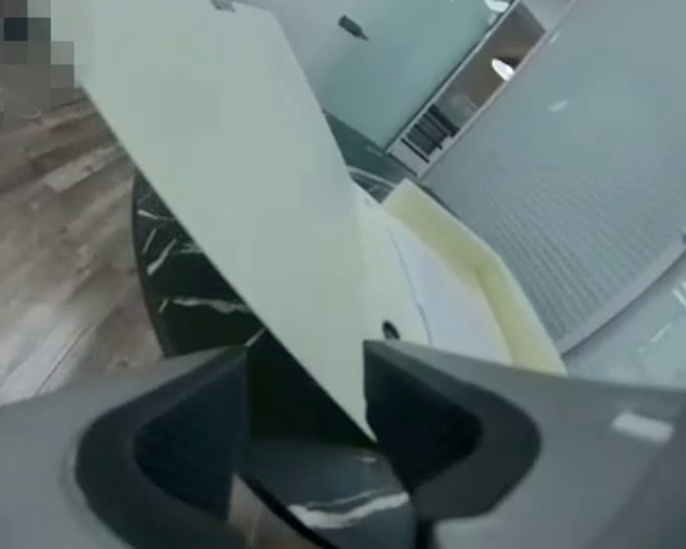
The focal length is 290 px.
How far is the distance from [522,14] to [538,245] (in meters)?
2.168

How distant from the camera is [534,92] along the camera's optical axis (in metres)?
0.951

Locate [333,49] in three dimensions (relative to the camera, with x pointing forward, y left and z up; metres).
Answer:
(1.566, 0.019, 1.447)

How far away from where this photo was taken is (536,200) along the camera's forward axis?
798mm

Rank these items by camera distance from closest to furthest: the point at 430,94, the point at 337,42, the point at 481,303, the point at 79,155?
the point at 481,303 → the point at 79,155 → the point at 337,42 → the point at 430,94

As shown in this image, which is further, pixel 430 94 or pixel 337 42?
pixel 430 94

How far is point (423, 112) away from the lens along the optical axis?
1959 mm

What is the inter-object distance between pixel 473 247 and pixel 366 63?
181.1 centimetres

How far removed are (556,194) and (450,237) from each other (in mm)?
555

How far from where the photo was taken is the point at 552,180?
0.771m

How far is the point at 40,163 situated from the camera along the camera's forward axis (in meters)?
0.652

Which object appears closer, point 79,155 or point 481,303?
point 481,303

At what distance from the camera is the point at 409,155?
96.28 inches

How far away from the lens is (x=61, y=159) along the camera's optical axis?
2.355ft

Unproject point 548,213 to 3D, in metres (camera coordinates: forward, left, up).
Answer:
(0.748, -0.573, 0.140)

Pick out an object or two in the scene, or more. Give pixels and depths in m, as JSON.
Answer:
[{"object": "box tray", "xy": [491, 288], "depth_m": 0.448}]

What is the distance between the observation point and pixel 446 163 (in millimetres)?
1294

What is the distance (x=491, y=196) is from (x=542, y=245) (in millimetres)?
307
